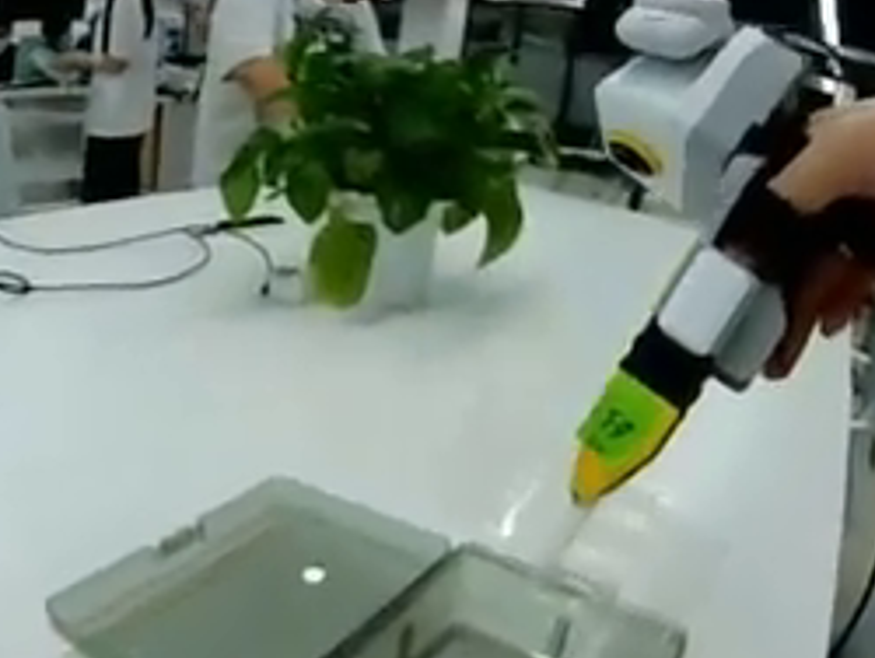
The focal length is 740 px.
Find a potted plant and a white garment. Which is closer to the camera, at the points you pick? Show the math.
Potted plant: pixel (404, 152), depth ~ 69.4 cm
White garment: pixel (124, 99), depth ~ 230.2 cm
Depths: 69.4 < 230.2
Closer: potted plant
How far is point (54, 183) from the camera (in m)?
2.500
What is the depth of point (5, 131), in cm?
101.5
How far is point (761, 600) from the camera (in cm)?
40.3
